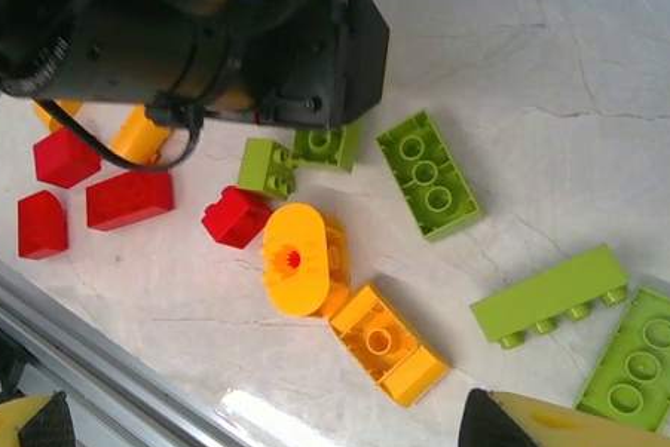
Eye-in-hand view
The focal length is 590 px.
* **fingertip-to-scattered legos at (389, 345) distance (centimeters):** 21.7
